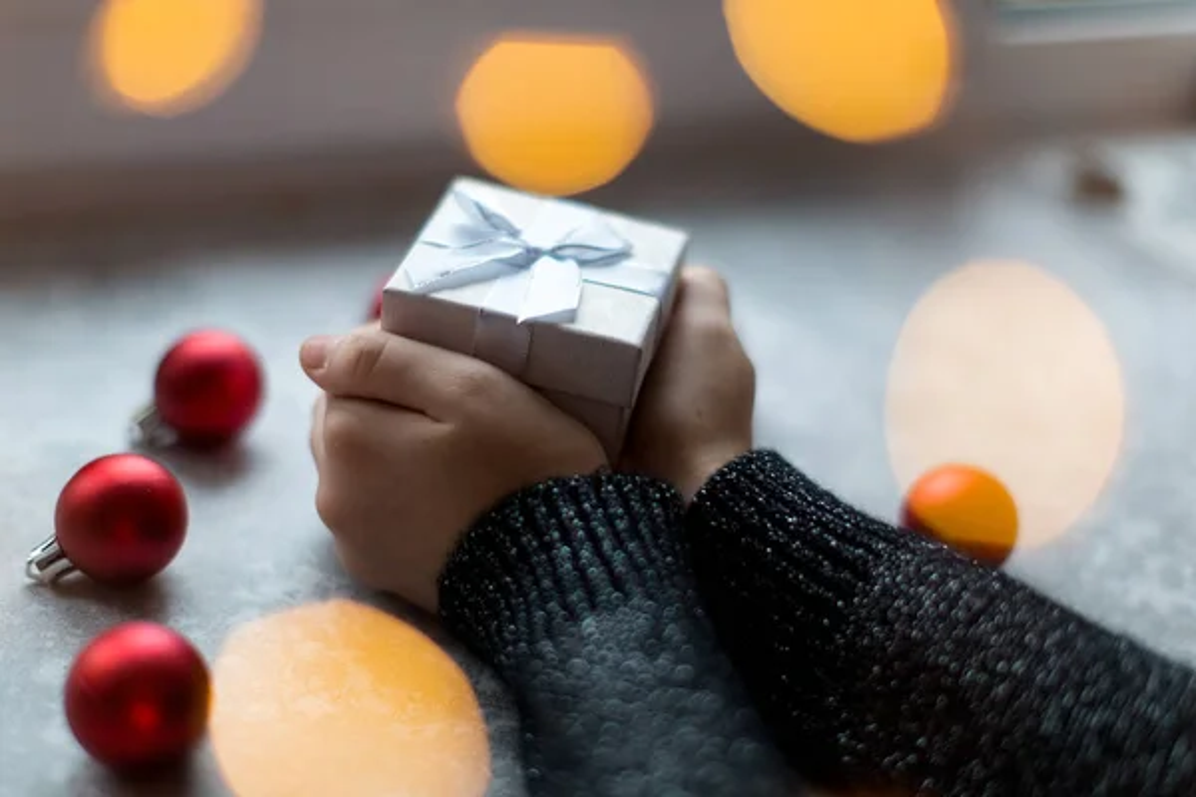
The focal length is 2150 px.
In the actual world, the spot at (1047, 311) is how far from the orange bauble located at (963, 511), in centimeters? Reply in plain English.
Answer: The distance is about 15.4 centimeters.
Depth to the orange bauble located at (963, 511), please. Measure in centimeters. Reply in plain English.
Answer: 66.8 centimeters.
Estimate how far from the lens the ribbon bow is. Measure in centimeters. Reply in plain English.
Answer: Around 65.0 centimeters.
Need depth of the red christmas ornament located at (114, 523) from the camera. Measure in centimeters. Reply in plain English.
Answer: That's 62.5 centimeters.
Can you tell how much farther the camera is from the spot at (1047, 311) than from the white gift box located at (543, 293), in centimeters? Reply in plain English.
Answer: 16.6 centimeters behind.
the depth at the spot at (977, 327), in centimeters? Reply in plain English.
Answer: Its depth is about 78.5 centimeters.
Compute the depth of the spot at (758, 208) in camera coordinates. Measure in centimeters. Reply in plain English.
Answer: Roughly 84.5 centimeters.
